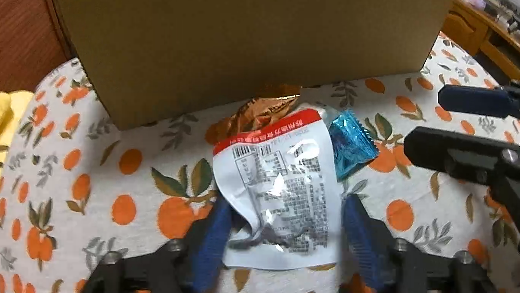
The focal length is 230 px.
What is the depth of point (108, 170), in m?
0.13
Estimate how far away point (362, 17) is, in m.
0.15
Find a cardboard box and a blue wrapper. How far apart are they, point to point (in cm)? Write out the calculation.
Cardboard box: at (191, 22), depth ≈ 10.9 cm
Blue wrapper: at (354, 149), depth ≈ 14.4 cm
Gap in the image plane ≈ 11.8 cm
Depth gap = 14.4 − 10.9 = 3.5 cm
Straight-line distance = √(gap in the image plane² + depth gap²) = √(11.8² + 3.5²) = 12.3 cm
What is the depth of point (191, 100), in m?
0.15
